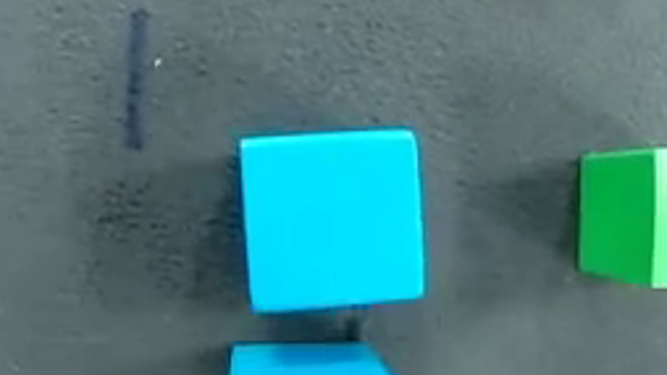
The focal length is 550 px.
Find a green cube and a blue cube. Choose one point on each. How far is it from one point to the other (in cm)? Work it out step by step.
Green cube: at (660, 211), depth ≈ 9.9 cm
Blue cube: at (332, 200), depth ≈ 9.3 cm
Difference across the image ≈ 7.0 cm
Depth difference = 9.9 − 9.3 = 0.6 cm
Distance = √(difference across the image² + depth difference²) = √(7.0² + 0.6²) = 7.0 cm
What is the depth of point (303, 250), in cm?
9.2
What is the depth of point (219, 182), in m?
0.120
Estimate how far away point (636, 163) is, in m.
0.105
